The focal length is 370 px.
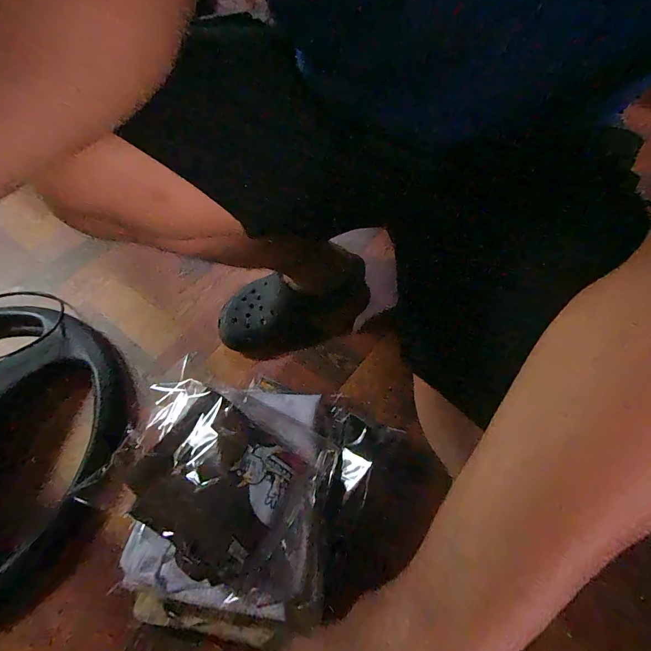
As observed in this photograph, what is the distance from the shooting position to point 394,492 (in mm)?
452

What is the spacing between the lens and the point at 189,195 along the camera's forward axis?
30.4 cm

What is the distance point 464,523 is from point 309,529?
29.2cm

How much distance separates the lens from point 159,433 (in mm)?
451

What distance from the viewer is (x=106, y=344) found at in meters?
0.639

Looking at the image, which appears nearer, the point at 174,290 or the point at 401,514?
the point at 401,514

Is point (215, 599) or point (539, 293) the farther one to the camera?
point (215, 599)

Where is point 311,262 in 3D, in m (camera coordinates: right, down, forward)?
(-0.025, -0.110, 0.646)

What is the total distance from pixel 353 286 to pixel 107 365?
43.6 centimetres

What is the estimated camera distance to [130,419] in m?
0.579

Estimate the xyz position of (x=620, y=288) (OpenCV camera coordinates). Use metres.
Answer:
(0.155, -0.020, 0.195)

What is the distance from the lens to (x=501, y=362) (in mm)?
347

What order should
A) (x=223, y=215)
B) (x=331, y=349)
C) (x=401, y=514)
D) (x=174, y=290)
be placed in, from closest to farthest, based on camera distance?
(x=223, y=215) < (x=401, y=514) < (x=331, y=349) < (x=174, y=290)

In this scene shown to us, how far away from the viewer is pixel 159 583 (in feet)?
1.342

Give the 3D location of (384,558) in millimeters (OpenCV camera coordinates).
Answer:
(65, 258, 411)

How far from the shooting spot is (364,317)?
635mm

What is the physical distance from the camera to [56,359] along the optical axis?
61.3cm

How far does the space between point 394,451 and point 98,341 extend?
0.526 metres

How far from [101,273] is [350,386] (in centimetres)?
53.3

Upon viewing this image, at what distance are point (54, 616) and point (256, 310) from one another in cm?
47.3

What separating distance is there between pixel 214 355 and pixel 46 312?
29.8cm

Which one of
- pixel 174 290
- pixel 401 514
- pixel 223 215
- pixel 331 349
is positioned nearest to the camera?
pixel 223 215

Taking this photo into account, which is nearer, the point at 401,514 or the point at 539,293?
the point at 539,293
